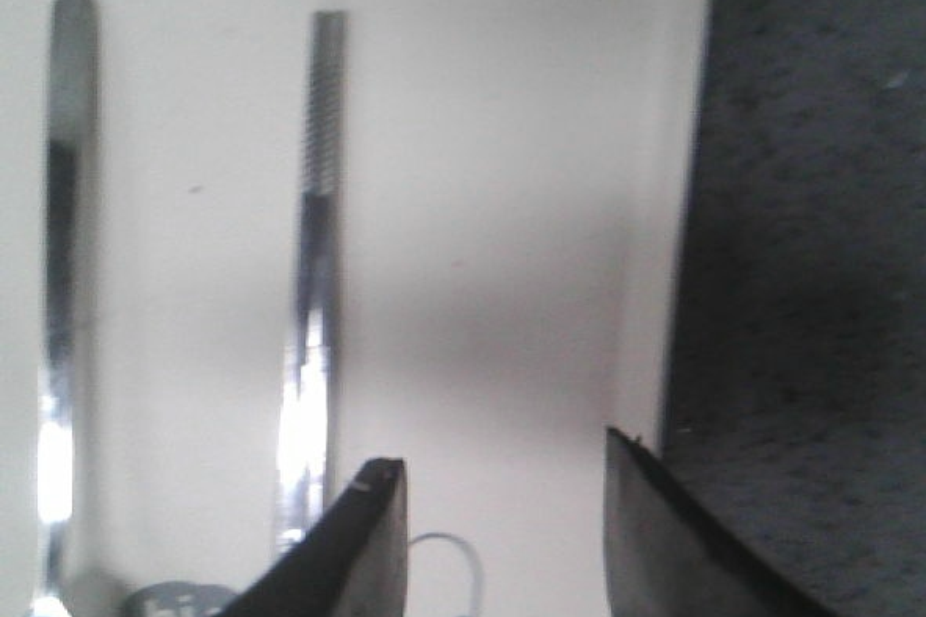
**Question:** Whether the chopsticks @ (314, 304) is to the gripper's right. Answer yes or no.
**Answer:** no

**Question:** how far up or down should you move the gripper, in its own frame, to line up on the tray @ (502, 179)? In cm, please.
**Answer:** up 3 cm

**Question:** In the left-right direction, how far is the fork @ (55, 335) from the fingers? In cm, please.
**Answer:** left 11 cm

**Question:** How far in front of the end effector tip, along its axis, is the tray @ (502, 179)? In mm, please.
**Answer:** around 84 mm

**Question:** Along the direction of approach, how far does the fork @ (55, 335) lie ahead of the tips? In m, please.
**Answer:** around 0.07 m

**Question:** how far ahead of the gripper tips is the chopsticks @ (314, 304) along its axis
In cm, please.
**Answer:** around 7 cm

